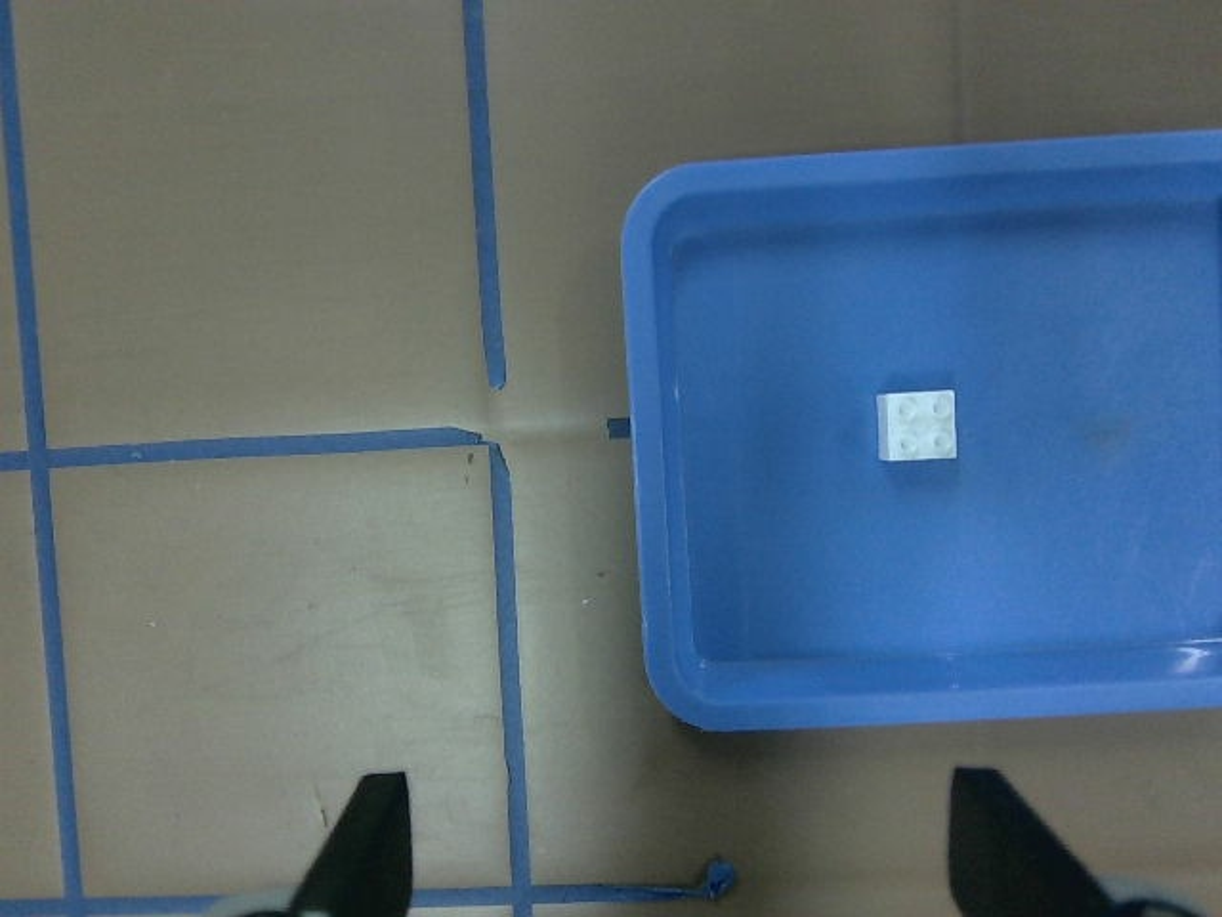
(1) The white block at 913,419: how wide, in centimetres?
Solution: 4 cm
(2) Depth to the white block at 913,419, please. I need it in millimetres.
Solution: 446 mm
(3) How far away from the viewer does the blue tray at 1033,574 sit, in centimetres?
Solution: 45 cm
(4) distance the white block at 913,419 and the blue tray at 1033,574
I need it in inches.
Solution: 4 in
